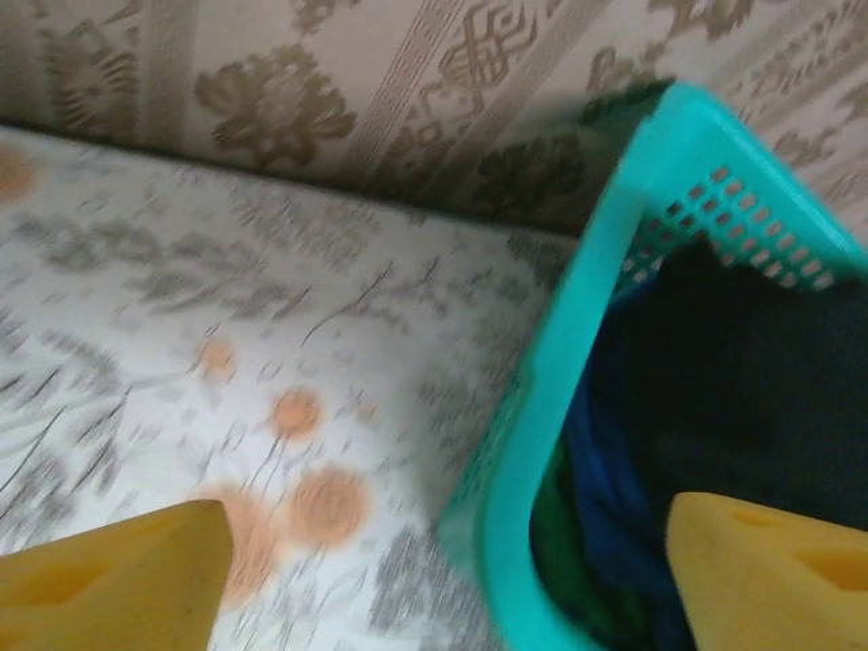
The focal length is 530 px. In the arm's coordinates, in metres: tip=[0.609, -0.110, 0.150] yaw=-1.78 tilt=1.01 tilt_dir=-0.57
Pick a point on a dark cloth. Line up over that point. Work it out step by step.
Dark cloth: pixel (760, 366)
Going straight down, the gripper lands at: (286, 556)
Gap right in the image ≈ 0.088 m
Gap up in the image ≈ 0.039 m
Image right, in the arm's axes = (cos(yaw), sin(yaw)) = (cos(-1.78), sin(-1.78)) = (-0.208, -0.978)
Image up, in the arm's axes = (-sin(yaw), cos(yaw)) = (0.978, -0.208)
Move = gap right * image right + gap up * image up = 0.088 * (-0.208, -0.978) + 0.039 * (0.978, -0.208) = (0.020, -0.094) m
Target = tip + move = (0.609, -0.110) + (0.020, -0.094) = (0.629, -0.204) m
Distance to move = sqrt(0.020^2 + (-0.094)^2) = 0.096 m
Lined up already (within 0.02 m)? 0.096 >= 0.02, so no
